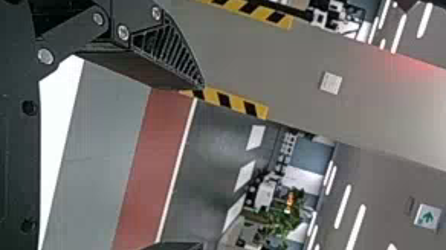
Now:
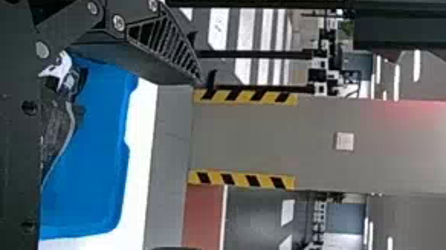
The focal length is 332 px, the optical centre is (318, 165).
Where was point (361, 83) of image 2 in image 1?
[362, 23]
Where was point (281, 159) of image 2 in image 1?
[262, 85]
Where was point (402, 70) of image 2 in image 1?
[408, 22]
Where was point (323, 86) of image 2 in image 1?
[322, 15]
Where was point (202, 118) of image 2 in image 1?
[182, 15]
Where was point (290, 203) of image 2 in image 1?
[261, 129]
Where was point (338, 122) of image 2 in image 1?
[328, 61]
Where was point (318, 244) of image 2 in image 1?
[279, 175]
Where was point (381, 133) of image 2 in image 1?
[370, 84]
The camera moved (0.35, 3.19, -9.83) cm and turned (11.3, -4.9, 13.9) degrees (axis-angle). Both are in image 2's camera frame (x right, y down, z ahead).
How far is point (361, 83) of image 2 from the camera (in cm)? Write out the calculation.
Same point in image 1: (362, 23)
Lens distortion: small
Without the rotation = (362, 23) rotated by (-11.3, 4.9, -13.9) degrees = (361, 84)
Shift in y = 84 - 83 = 1 px, too small to triangulate
Depth: about 781.2 cm
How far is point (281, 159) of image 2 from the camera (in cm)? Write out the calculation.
Same point in image 1: (262, 85)
Lens distortion: small
Without the rotation = (262, 85) rotated by (-11.3, 4.9, -13.9) degrees = (283, 164)
Shift in y = 164 - 159 = 5 px, too small to triangulate
Depth: about 235.5 cm
